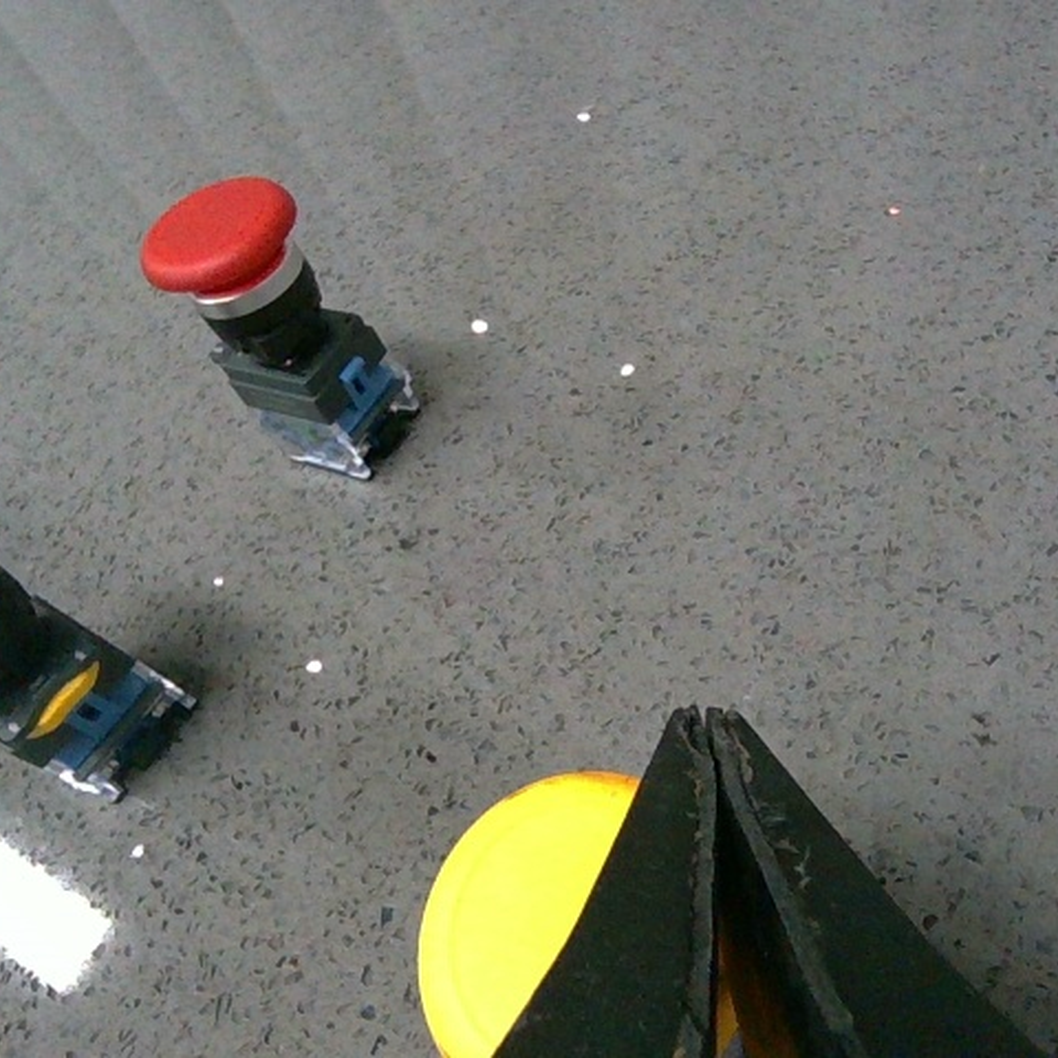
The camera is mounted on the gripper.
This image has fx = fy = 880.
the red-capped button z-depth ... 7.7 inches
the red-capped button width estimate ... 1.4 inches
the yellow cap @ <516, 882> depth value ... 3.8 inches
